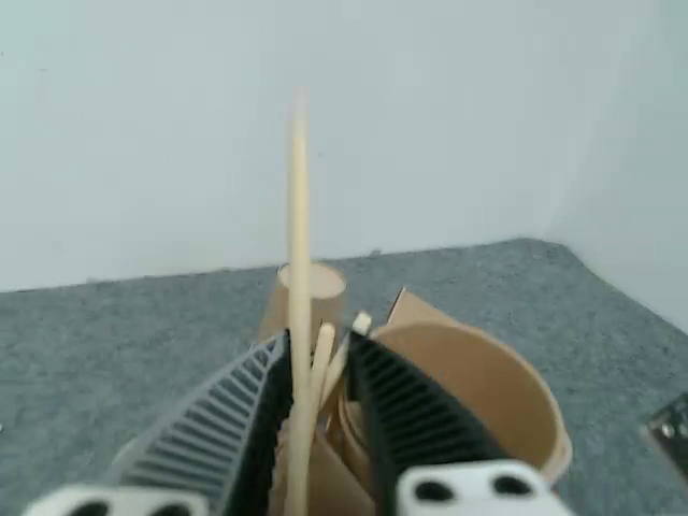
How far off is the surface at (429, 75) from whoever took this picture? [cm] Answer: 51.7 cm
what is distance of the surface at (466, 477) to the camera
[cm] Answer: 7.4 cm
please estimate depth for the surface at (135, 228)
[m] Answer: 0.473 m
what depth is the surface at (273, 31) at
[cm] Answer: 43.0 cm
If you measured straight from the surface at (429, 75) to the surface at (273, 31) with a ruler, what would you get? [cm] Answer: 17.7 cm
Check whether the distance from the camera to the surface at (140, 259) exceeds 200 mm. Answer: Yes
